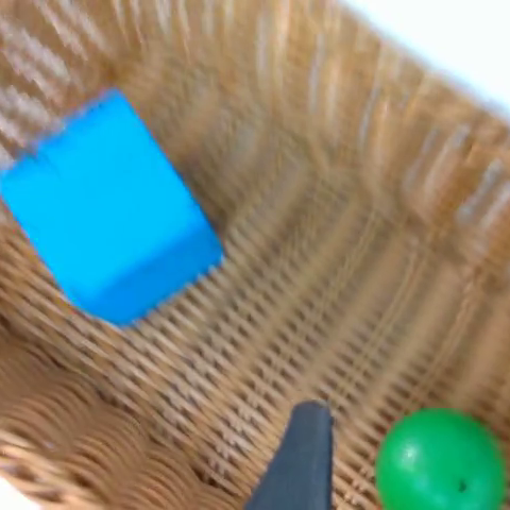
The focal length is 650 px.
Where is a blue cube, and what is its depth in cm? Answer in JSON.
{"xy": [108, 208], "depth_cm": 21.3}
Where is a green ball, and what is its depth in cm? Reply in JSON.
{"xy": [440, 462], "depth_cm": 21.9}
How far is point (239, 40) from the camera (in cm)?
25.3
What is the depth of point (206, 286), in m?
0.26
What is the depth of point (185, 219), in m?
0.21
